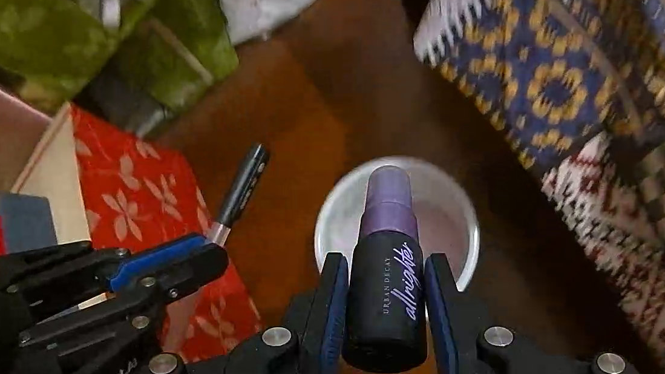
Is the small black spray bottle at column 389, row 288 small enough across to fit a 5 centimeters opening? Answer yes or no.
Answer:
Yes
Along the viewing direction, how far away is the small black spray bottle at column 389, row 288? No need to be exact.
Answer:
Around 11 centimeters
